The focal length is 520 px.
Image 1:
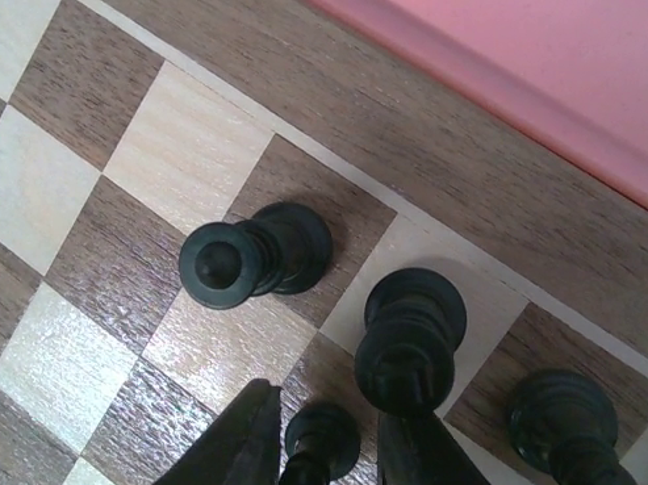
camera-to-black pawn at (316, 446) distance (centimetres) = 9.9
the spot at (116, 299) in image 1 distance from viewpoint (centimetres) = 11.9
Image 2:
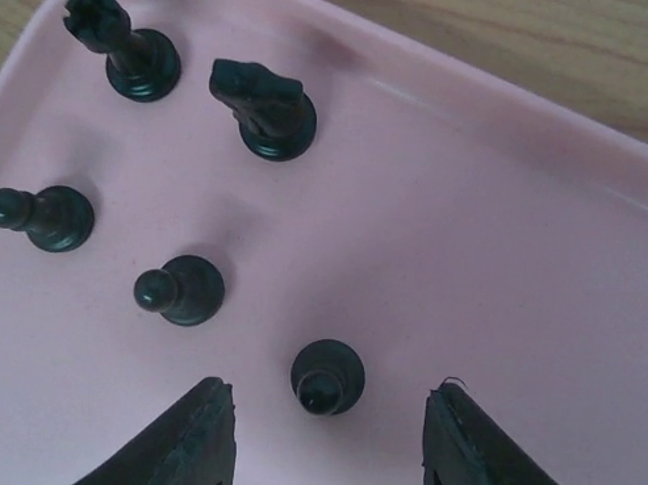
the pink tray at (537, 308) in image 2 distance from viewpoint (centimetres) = 11.1
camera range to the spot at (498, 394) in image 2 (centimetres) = 11.0
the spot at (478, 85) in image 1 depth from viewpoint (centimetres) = 11.6
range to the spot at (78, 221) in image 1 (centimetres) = 12.0
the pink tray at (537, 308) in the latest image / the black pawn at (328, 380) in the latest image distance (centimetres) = 5.0
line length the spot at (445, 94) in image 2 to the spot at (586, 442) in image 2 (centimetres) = 8.0
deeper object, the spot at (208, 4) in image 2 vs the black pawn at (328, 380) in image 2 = spot at (208, 4) in image 2
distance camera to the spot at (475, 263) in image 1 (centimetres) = 10.1
